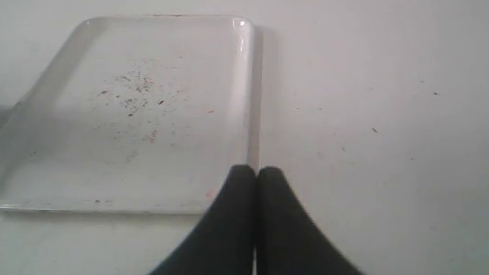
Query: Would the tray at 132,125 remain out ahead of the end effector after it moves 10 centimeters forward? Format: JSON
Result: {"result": true}
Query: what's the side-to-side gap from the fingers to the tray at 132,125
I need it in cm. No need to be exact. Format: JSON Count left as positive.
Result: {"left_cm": 10}
